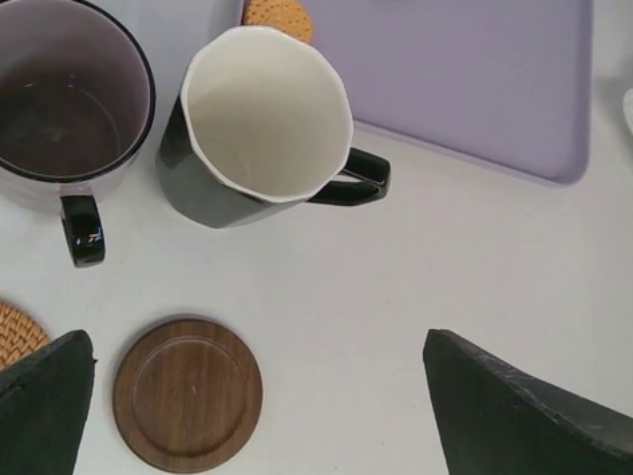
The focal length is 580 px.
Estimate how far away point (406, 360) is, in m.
0.40
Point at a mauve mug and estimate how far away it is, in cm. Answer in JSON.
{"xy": [50, 98], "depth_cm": 32.9}
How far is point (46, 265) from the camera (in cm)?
32.5
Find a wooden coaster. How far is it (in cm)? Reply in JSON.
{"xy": [188, 395], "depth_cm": 33.9}
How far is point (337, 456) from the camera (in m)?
0.37
